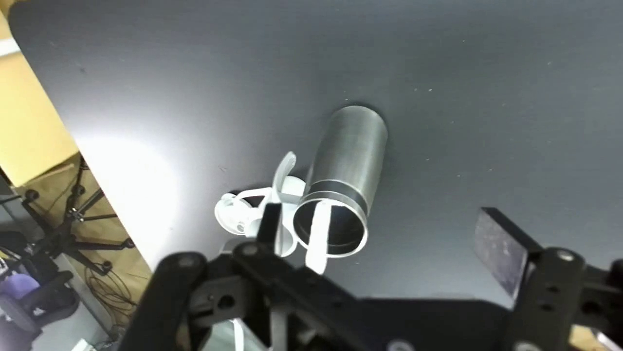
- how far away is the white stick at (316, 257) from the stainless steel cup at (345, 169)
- Around 12.4 centimetres, point to point.
